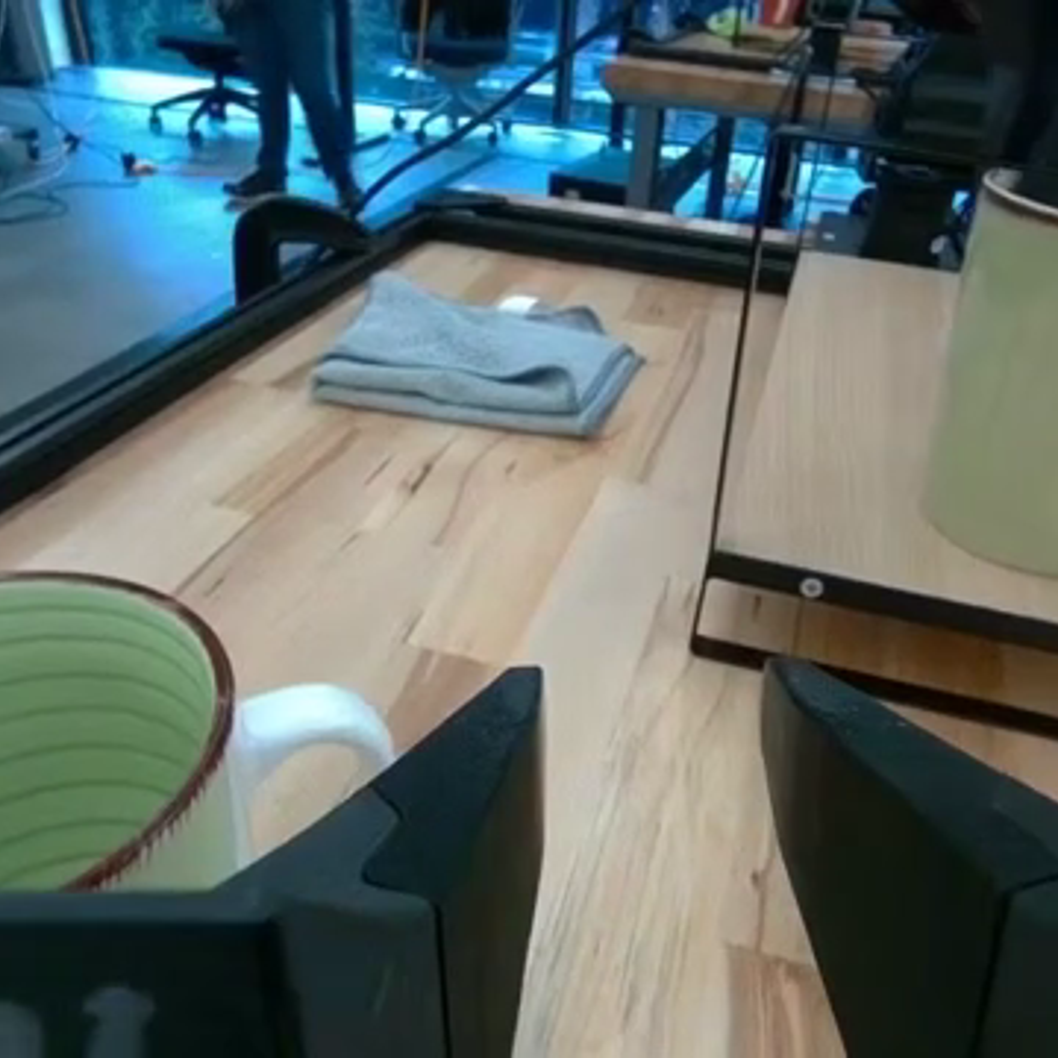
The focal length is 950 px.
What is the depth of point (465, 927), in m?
0.063
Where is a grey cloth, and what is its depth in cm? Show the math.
Pixel: (445, 362)
Endpoints: (344, 335), (626, 382)
Size in pixels = sqrt((626 - 344)^2 + (382 - 335)^2) = 286 px
Real size ≈ 15.9 cm
Distance = focal length * real size / size in pixels = 950 * 15.9 / 286 = 52.8 cm
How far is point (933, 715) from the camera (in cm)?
33.3
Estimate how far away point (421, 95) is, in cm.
476.7
